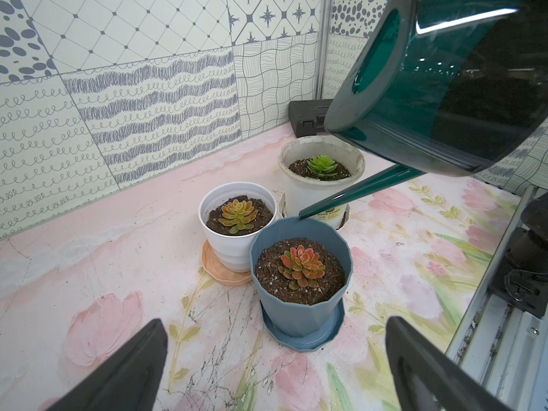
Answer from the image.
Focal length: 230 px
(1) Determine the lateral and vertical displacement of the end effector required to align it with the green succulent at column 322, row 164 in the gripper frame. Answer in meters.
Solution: right 0.094, down 0.063
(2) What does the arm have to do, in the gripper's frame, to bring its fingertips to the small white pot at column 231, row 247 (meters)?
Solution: left 0.069, down 0.133, forward 0.224
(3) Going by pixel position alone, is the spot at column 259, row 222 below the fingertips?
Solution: no
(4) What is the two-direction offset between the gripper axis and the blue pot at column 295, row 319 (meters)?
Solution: right 0.023, down 0.161
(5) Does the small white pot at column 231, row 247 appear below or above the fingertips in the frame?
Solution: above
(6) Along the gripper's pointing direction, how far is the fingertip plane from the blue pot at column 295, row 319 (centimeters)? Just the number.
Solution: 12.8
